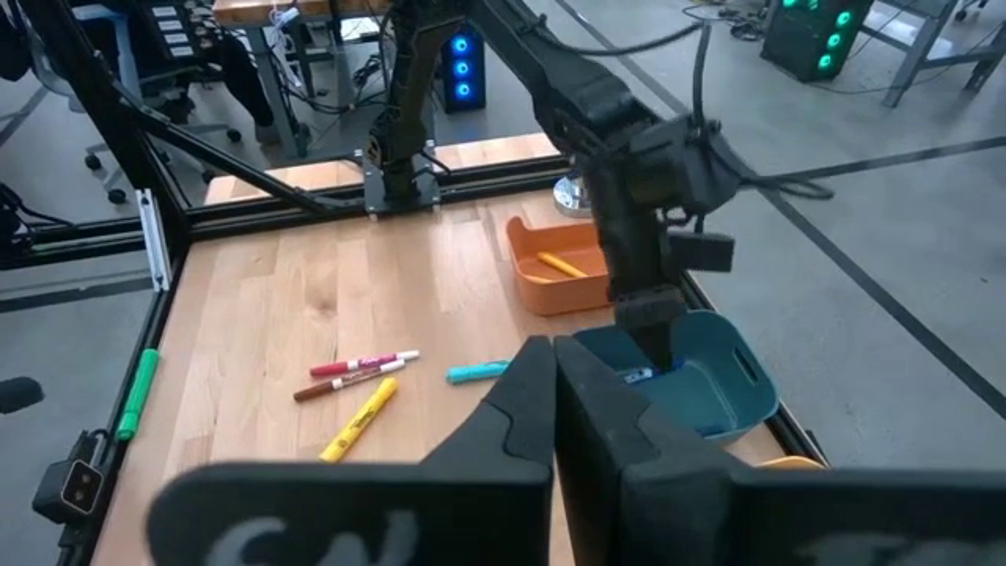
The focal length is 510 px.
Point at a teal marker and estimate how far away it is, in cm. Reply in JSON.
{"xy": [128, 430], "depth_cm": 56.4}
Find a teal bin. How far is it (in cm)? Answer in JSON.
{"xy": [717, 395], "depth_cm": 58.3}
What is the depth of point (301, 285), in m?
0.74
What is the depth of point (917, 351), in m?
1.62
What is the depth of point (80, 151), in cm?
252.7
